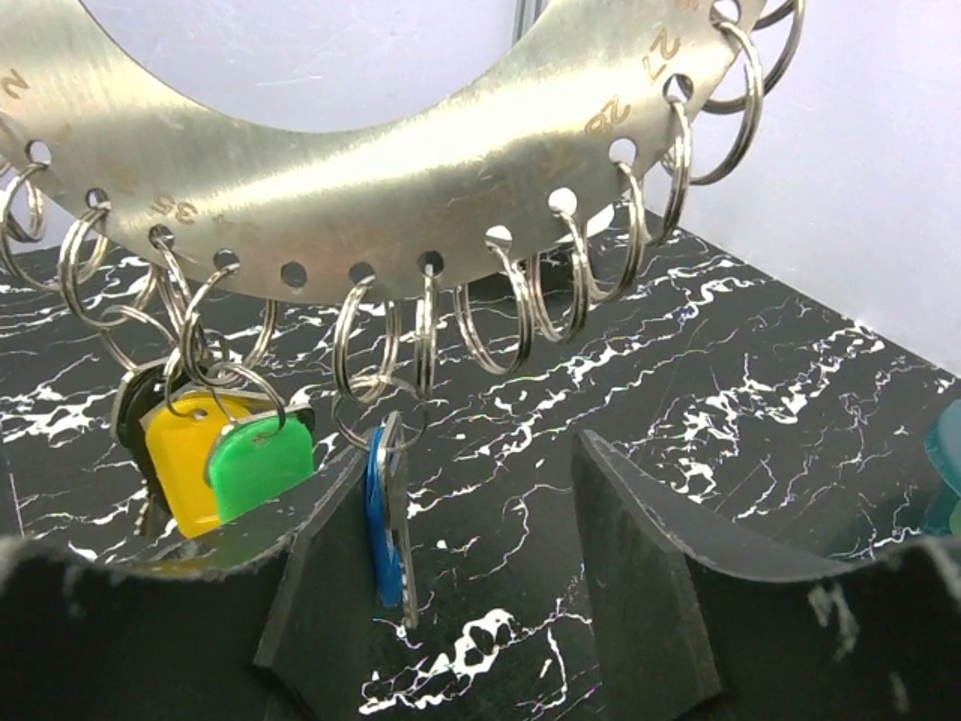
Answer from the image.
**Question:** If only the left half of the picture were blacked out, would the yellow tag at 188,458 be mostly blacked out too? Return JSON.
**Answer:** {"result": "yes"}

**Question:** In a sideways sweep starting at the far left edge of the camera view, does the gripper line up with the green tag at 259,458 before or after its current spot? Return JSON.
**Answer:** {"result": "before"}

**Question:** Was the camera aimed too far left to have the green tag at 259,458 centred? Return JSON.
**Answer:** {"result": "no"}

